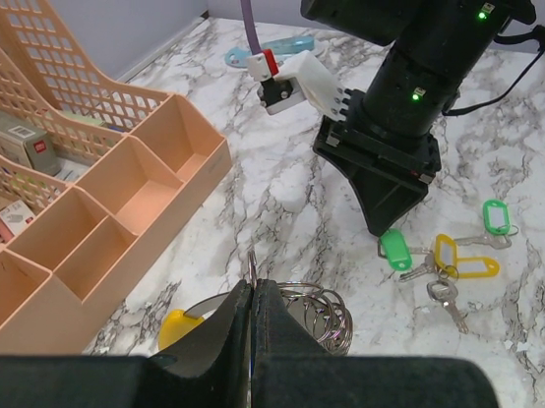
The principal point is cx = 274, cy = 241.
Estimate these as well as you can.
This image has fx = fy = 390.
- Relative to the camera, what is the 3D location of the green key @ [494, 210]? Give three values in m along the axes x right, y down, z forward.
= (0.227, -0.031, 0.394)
